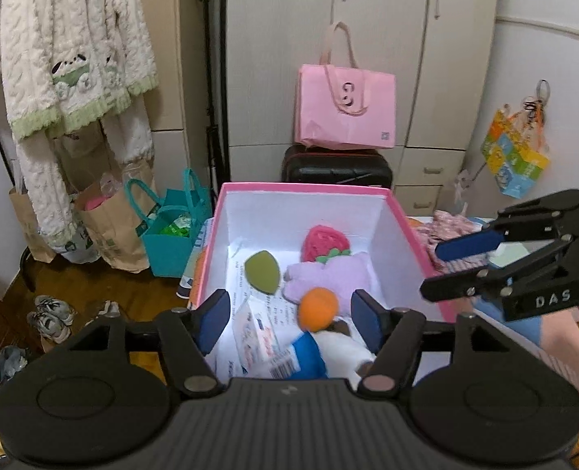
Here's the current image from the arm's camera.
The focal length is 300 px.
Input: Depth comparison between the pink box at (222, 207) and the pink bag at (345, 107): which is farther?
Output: The pink bag is the farther one.
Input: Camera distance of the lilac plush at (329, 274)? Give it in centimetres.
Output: Close to 34.6 centimetres.
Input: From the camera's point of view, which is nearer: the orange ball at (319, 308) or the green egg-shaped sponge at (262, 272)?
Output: Going with the orange ball.
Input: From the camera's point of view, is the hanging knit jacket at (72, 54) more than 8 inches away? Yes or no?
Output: Yes
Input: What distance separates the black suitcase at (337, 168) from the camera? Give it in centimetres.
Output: It's about 91.8 centimetres away.
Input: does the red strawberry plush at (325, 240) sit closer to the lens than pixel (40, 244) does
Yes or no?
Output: Yes
